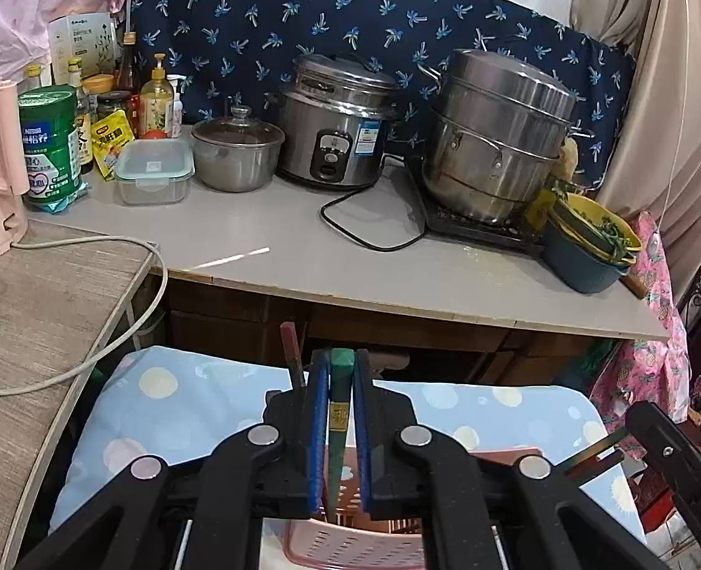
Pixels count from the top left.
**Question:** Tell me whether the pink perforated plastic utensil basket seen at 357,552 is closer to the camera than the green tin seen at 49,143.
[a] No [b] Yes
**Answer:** b

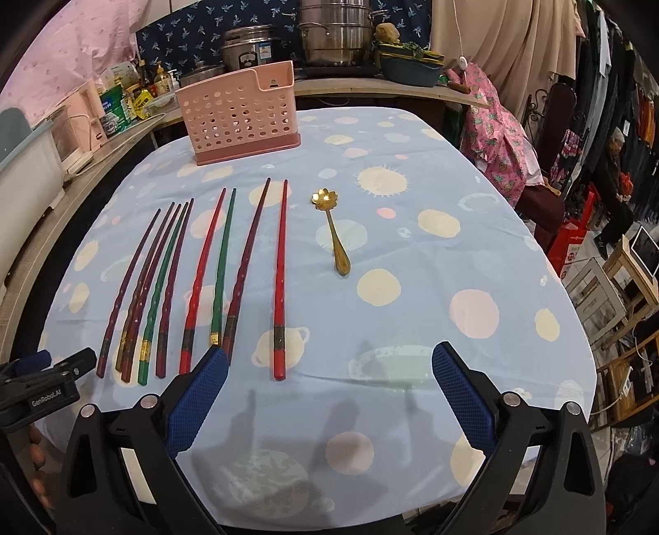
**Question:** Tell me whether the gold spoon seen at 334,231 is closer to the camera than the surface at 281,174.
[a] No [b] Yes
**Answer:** b

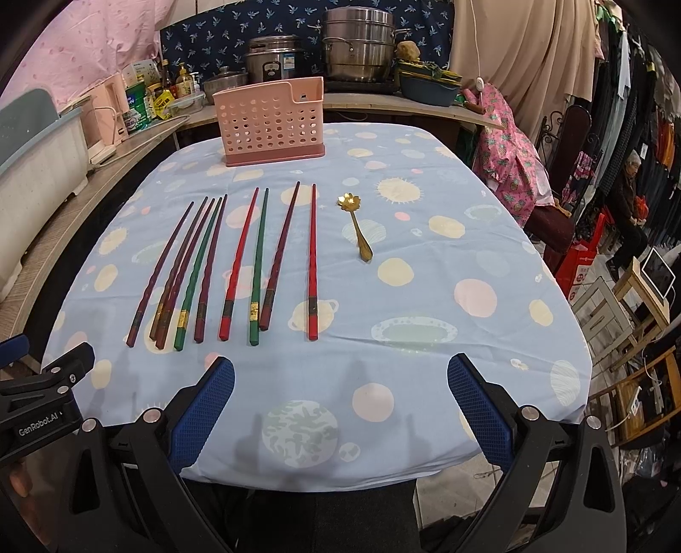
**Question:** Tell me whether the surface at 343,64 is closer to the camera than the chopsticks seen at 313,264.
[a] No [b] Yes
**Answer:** a

